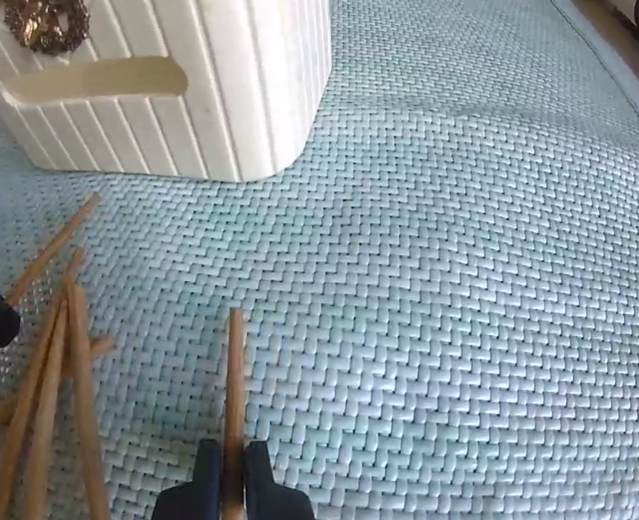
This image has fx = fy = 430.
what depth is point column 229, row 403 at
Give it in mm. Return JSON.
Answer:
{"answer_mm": 120}
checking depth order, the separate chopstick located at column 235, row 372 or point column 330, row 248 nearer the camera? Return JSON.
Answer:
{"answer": "separate chopstick located at column 235, row 372"}
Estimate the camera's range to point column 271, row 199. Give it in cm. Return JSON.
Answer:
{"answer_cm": 17.8}
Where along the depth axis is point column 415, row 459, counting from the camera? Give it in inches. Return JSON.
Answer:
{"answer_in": 4.8}
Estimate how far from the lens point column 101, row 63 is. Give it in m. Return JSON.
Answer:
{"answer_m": 0.122}
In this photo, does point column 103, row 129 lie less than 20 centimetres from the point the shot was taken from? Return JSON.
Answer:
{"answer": true}
